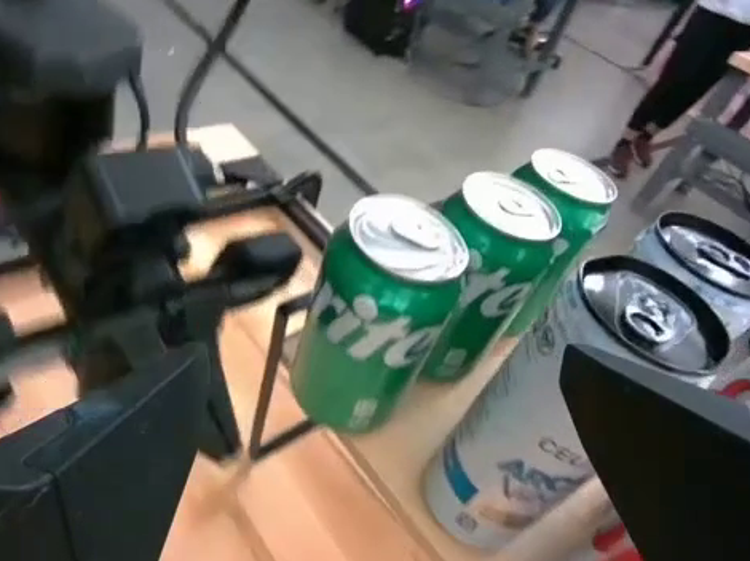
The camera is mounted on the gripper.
### If the green can at pixel (396, 255) slid into the silver can at pixel (688, 246), which way would the silver can at pixel (688, 246) get knocked from the camera's view, right or left?
Right

### Which side of centre, right or left, is the only one the silver can at pixel (688, 246) is absent from?
Left

